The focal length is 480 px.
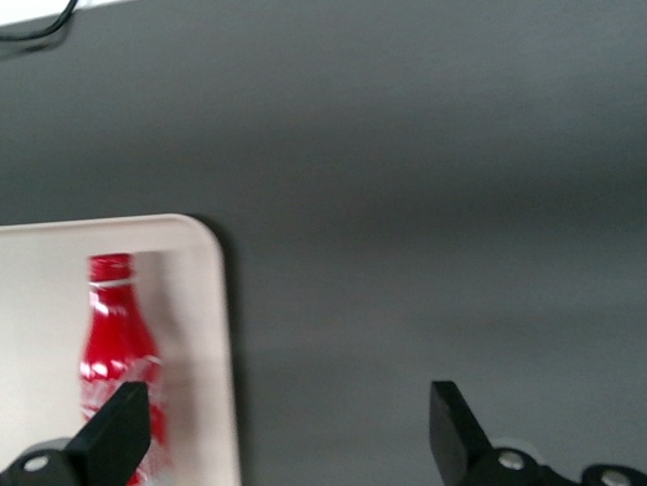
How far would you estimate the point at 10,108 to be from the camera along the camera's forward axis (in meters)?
0.352

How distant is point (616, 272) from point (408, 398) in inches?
6.54

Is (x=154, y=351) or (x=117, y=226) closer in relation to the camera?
(x=154, y=351)

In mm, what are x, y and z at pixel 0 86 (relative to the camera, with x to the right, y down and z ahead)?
(-246, -120, 352)

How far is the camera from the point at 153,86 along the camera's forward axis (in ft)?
1.126

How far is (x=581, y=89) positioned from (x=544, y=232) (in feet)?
0.327

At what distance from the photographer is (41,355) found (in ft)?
1.178

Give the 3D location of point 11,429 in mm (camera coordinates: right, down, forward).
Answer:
(-239, 143, 364)

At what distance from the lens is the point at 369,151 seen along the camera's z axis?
0.334m

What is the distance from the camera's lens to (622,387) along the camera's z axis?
329 mm

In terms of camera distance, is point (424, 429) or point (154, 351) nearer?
point (154, 351)

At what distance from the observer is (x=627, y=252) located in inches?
12.79

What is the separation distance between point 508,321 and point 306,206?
161mm

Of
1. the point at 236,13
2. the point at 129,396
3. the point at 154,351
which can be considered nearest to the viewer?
the point at 129,396

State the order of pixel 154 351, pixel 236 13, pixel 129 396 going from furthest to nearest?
pixel 236 13
pixel 154 351
pixel 129 396

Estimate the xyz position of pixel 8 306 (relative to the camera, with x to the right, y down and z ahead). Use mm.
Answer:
(-241, 49, 359)

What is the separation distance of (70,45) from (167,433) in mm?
298

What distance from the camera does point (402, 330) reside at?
339 mm

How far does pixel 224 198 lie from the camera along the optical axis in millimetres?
344

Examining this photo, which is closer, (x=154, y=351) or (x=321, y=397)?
(x=154, y=351)

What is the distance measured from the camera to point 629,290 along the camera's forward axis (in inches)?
12.84

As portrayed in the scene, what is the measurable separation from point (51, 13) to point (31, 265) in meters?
0.193

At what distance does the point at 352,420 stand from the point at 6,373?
0.871 feet
